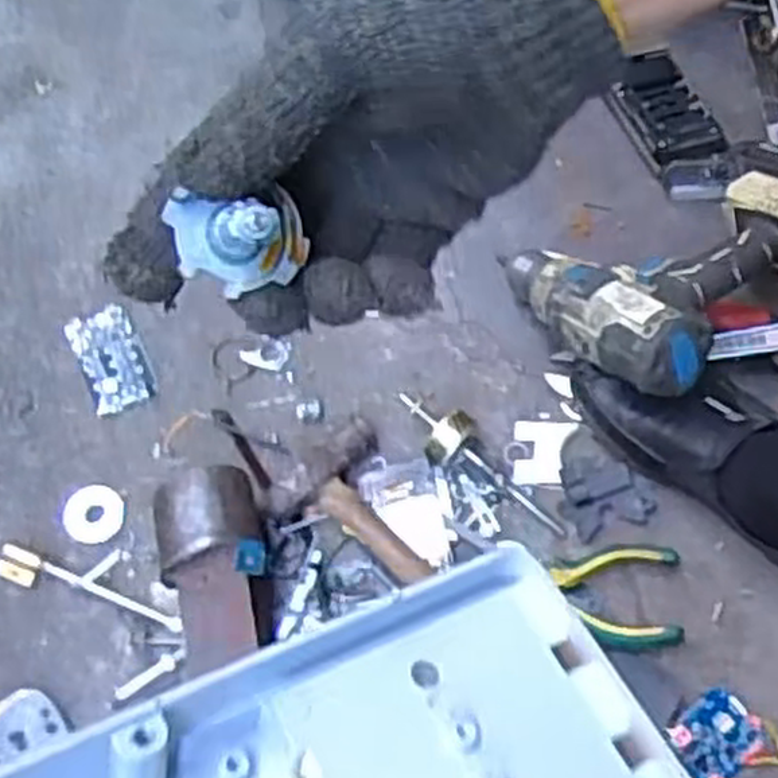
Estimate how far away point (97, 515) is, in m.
0.765
